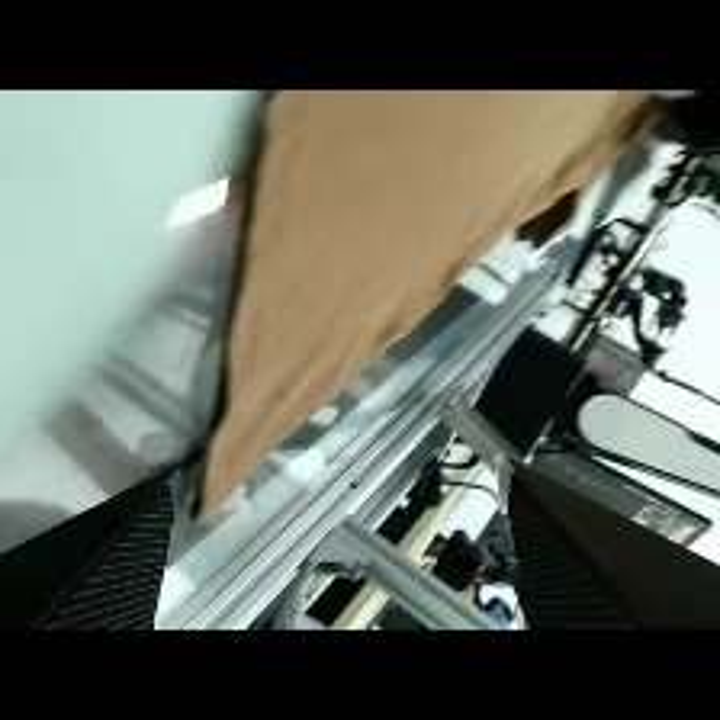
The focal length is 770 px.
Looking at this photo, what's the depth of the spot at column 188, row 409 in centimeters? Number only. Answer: 24.7
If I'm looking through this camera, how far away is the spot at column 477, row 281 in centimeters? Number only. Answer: 55.3
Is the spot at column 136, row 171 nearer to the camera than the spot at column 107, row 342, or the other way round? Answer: spot at column 136, row 171
